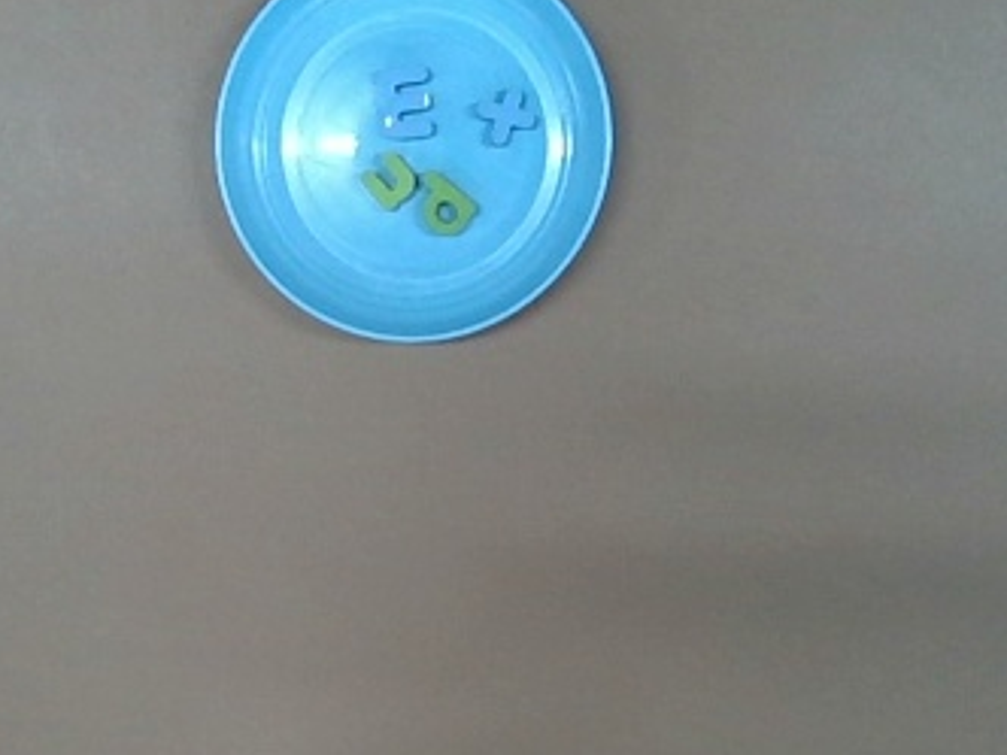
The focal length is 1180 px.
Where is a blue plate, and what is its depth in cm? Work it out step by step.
Position in the image: (417, 125)
Edges: (216, 139), (611, 139)
Apparent span = 611 - 216 = 395 px
Actual span ≈ 19.9 cm
Distance = focal length · actual span / apparent span = 1180 · 19.9 / 395 = 59.4 cm
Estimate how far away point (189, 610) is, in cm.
66.0
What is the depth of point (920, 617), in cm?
63.9
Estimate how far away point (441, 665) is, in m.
0.657
